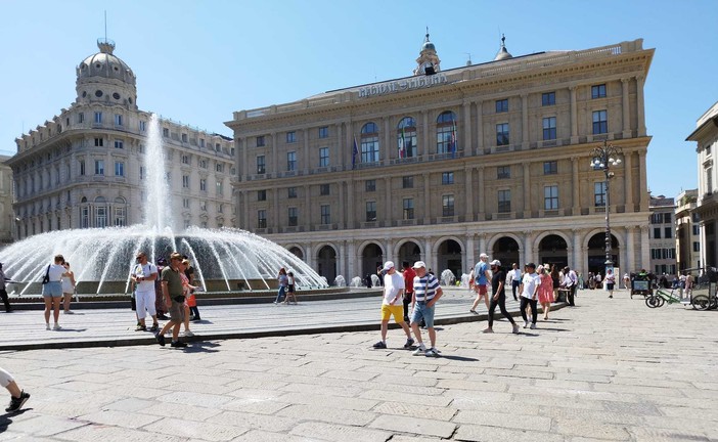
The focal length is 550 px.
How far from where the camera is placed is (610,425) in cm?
514

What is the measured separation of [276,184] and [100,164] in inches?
858

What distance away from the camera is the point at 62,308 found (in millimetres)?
16359

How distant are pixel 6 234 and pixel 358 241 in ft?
187

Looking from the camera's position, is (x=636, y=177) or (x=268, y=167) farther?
(x=268, y=167)

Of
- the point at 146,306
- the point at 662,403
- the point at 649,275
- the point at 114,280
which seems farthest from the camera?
the point at 649,275

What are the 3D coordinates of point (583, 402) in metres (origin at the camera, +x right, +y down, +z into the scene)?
(2.41, 1.95, 5.96)

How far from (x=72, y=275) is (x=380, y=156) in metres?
39.5

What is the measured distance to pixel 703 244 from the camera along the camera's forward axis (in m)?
50.1

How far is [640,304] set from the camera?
22.3 metres

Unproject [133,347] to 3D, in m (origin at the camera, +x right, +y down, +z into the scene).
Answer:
(-4.08, 2.29, 10.03)

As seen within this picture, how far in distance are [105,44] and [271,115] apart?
27.1 m

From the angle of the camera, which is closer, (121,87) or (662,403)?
(662,403)

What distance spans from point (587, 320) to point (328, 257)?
41024mm

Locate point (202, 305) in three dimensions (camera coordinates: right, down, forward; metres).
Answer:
(-5.09, 2.74, 17.98)

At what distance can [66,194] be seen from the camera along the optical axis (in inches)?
2511

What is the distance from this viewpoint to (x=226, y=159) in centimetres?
7725

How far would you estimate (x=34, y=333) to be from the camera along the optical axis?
11.2 metres

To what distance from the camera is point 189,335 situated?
1039cm

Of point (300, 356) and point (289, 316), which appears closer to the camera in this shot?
point (300, 356)

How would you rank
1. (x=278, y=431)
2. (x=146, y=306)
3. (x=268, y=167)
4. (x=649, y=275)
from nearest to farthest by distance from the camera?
(x=278, y=431) < (x=146, y=306) < (x=649, y=275) < (x=268, y=167)

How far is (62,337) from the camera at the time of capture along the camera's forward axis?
10539mm

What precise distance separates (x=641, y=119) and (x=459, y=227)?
16.2m
